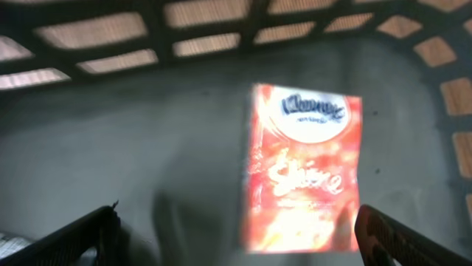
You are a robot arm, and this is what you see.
Q1. Which way should I jog the tool to line it up with the red packet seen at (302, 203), left or right?
A1. right

Q2. Approach-axis distance from fingertips to the red packet, please. (in mm)
A2. 10

